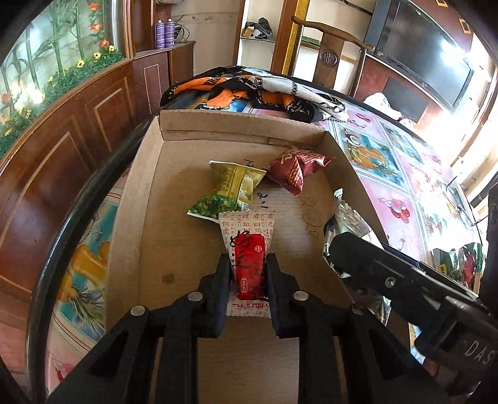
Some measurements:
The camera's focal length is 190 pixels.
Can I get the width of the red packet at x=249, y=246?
1.7 centimeters
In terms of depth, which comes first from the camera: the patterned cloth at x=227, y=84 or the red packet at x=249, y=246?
the red packet
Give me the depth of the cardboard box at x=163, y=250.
13.4 centimeters
